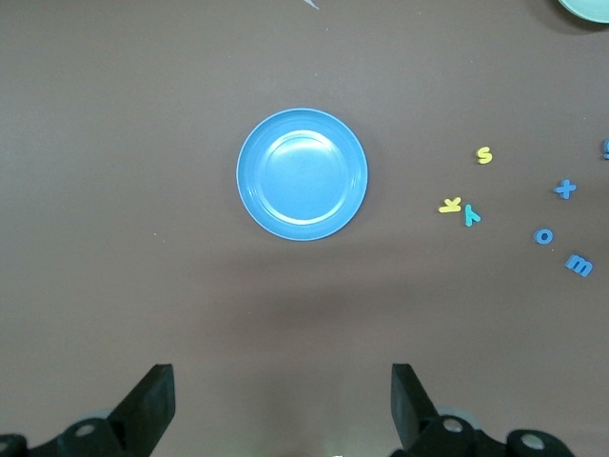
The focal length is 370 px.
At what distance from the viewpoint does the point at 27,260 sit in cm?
62.1

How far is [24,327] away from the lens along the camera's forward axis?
64.5cm

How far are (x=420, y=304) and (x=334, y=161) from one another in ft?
0.90

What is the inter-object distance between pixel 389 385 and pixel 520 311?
0.25 meters

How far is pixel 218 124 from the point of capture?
569 mm

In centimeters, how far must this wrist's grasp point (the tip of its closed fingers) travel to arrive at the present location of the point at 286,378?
51.9

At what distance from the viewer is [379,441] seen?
662 mm

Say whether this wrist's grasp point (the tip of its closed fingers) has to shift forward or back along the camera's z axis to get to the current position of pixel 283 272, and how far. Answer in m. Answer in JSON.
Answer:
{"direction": "forward", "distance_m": 0.446}

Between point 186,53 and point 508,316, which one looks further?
point 508,316

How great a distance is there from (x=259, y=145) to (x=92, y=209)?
298mm

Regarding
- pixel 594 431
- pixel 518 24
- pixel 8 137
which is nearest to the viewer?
pixel 518 24

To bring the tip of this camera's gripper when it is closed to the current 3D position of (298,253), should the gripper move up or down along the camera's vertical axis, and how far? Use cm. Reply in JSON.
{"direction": "up", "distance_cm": 2.8}

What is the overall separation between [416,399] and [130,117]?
59.7cm

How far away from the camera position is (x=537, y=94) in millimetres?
546

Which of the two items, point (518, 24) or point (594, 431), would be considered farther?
point (594, 431)

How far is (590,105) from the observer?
546 mm

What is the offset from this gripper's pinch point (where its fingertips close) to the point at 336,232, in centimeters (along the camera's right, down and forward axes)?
(5.7, -6.2, 43.0)

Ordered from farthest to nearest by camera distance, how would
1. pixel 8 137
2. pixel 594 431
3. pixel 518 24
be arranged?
pixel 594 431 > pixel 8 137 > pixel 518 24

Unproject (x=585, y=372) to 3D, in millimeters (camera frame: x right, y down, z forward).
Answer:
(476, 239, 625)

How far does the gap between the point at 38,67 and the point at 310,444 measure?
2.535 feet

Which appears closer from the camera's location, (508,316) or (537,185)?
(537,185)

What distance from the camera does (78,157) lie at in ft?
1.92

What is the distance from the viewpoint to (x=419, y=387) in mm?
128

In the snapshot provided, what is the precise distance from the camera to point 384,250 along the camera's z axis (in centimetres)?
59.7

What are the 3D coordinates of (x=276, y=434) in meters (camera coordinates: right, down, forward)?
(-0.056, 0.367, 0.667)

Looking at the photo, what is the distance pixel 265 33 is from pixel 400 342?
53.5cm

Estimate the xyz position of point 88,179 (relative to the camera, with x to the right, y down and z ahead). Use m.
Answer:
(-0.353, -0.086, 0.592)
